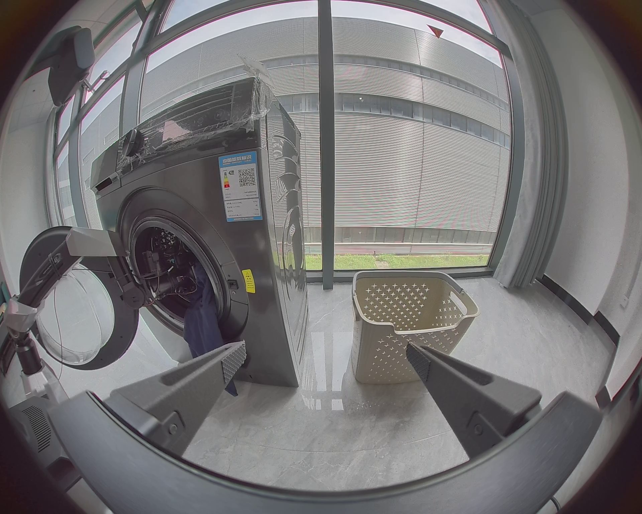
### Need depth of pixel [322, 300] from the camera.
Approximately 100.1 cm

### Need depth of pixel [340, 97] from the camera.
Approximately 69.2 cm

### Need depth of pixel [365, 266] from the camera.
Approximately 119.5 cm

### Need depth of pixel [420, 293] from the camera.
Approximately 63.1 cm

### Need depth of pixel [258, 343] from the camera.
Approximately 41.7 cm

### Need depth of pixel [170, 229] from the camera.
Approximately 29.0 cm

